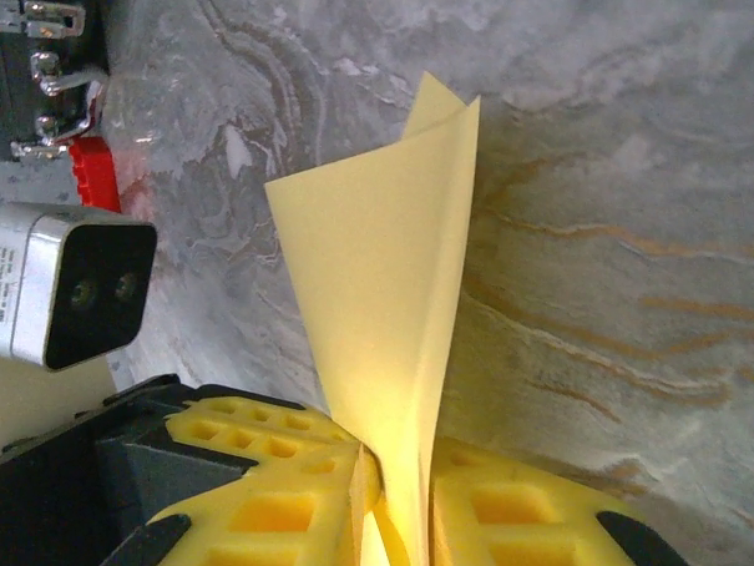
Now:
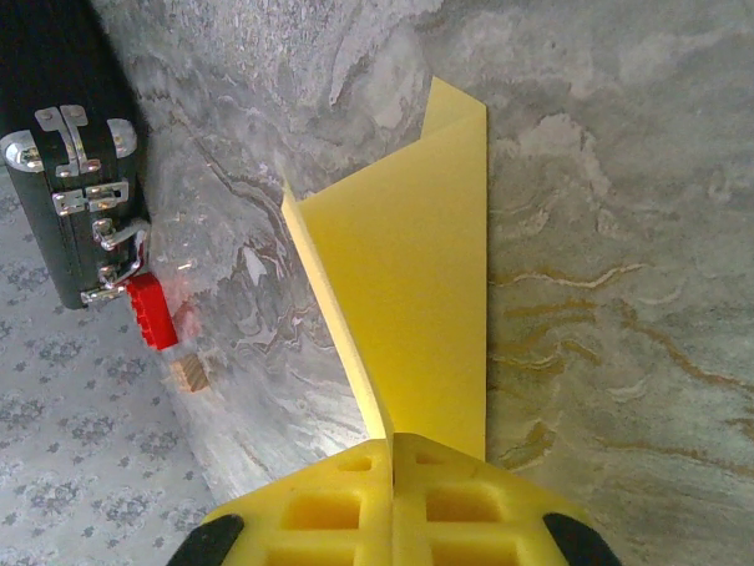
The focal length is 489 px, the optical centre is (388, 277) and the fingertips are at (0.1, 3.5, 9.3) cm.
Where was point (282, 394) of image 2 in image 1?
[240, 314]
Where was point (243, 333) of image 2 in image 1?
[205, 233]
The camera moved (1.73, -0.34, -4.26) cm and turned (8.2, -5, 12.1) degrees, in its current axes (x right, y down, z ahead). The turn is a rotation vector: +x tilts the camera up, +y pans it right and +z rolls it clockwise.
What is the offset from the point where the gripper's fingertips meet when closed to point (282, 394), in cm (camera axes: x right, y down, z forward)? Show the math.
Match in image 1: (240, 314)
Lens distortion: small
Corrected for the turn = (240, 314) rotated by (-8.2, 5, -12.1) degrees = (301, 410)
Parallax in x = 301 − 282 = 19 px
Pixels from centre = 301 − 388 = -87 px
Depth = (focal length × move right − pixels from centre × move ahead) / parallax = (489 × 1.73 − (-87) × (-4.26)) / 19 = (845.97 − 370.62) / 19 = 475.35 / 19 = 25.0 cm
Right of the camera = (x − centre x) × depth / focal length = (282 − 388) × 25.0 / 489 = -5.4 cm
Down from the camera = (y − centre y) × depth / focal length = (394 − 277) × 25.0 / 489 = 6.0 cm
From the fingertips = (right, down, depth) − fingertips = (-5.4, 6.0, 25.0) − (0.1, 3.5, 9.3) = (-5.5, 2.5, 15.7) cm
Between the fingers? no
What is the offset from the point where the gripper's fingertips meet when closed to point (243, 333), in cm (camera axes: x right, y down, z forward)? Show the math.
Match in image 1: (205, 233)
Lens distortion: small, but there's too little parallax to triangulate reliably
Depth by eye ≈ 27.3 cm
Right of the camera = (x − centre x) × depth / focal length = (243 − 388) × 27.3 / 489 = -8.1 cm
Down from the camera = (y − centre y) × depth / focal length = (333 − 277) × 27.3 / 489 = 3.1 cm
From the fingertips = (right, down, depth) − fingertips = (-8.1, 3.1, 27.3) − (0.1, 3.5, 9.3) = (-8.2, -0.4, 18.0) cm
Between the fingers? no
